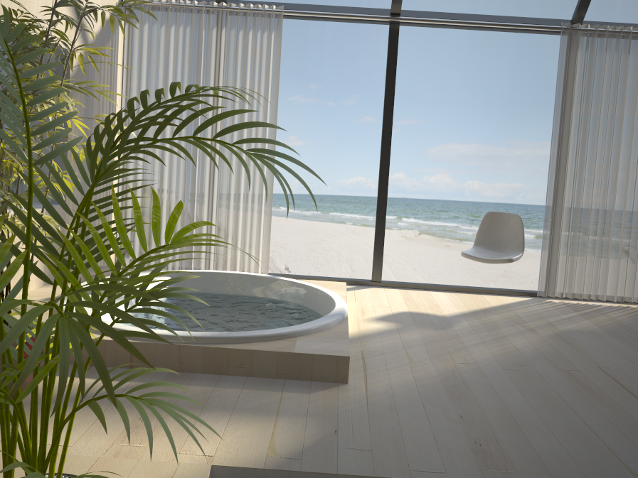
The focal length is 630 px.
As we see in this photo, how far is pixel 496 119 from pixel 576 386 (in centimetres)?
1242

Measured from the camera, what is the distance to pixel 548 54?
1410cm

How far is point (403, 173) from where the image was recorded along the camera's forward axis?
15040 mm

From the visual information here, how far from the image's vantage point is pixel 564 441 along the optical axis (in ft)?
7.81

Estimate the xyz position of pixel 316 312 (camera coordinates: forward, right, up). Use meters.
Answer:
(3.98, -0.01, -0.46)

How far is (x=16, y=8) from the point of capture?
3205 mm

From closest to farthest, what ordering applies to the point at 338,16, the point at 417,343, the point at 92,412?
the point at 92,412 < the point at 417,343 < the point at 338,16

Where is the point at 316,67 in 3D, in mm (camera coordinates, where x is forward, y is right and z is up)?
(14723, -50, 4063)

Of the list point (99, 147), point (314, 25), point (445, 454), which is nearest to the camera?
point (99, 147)

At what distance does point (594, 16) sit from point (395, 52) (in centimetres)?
1114

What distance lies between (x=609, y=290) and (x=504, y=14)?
11.1m

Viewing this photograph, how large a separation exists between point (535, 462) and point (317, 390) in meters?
0.93

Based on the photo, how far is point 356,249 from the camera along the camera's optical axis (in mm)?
15337

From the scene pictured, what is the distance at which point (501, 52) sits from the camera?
14339 mm

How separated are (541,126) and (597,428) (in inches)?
509

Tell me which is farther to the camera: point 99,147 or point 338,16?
point 338,16

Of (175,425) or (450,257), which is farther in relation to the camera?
(450,257)

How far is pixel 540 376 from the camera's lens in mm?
3099

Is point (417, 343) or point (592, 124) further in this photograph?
point (592, 124)

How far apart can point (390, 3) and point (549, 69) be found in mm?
3987

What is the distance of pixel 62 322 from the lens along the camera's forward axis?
103cm

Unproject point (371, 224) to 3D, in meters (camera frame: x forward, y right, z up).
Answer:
(15.25, 1.28, 0.37)

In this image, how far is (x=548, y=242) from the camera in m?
4.79
